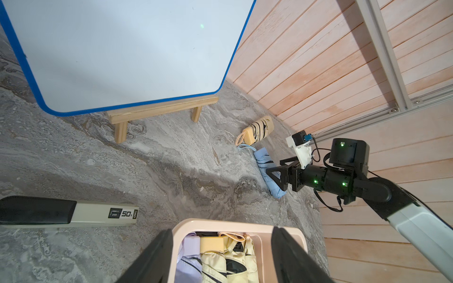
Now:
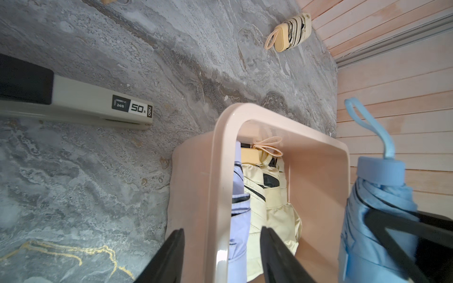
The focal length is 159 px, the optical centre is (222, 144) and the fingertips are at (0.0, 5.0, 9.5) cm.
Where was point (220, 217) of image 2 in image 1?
out of view
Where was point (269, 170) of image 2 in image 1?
[234, 255]
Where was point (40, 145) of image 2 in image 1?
[52, 247]
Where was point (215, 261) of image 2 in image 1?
out of view
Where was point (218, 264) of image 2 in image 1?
out of view
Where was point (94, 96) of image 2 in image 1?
[97, 212]
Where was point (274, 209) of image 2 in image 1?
out of view
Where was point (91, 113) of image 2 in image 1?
[93, 223]
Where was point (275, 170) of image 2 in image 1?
[240, 255]
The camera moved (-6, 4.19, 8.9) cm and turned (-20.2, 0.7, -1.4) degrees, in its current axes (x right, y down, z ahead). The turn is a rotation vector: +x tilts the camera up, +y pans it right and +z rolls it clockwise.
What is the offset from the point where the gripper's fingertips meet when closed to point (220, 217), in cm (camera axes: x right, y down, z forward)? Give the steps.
In image 1: out of view, so can't triangulate
Depth ≈ 10.1 cm
Right of the camera ≈ -0.1 cm
Down from the camera ≈ 4.3 cm
Offset = (right, down, depth) - fingertips = (-0.1, 4.3, 10.1) - (0.0, 5.0, 9.5) = (-0.1, -0.7, 0.6) cm
Is that point where the fingertips would close? maybe
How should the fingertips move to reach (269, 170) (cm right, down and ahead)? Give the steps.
In image 1: (234, 255)
Lens distortion: small
Without the rotation = (234, 255) rotated by (20.2, -0.7, 1.4) degrees = (229, 186)
Parallax in x = 229 - 269 = -40 px
Pixels from centre = 229 - 222 = 7 px
Depth = (focal length * move right - pixels from centre * move ahead) / parallax = (159 * (-6) - 7 * 8.9) / (-40) = (-954 - 62.3) / (-40) = -1016.3 / (-40) = 25.4 cm
Right of the camera ≈ 7.6 cm
Down from the camera ≈ 3.8 cm
Offset = (right, down, depth) - fingertips = (7.6, 3.8, 25.4) - (0.0, 5.0, 9.5) = (7.6, -1.2, 15.9) cm
Is that point where the fingertips would close? no
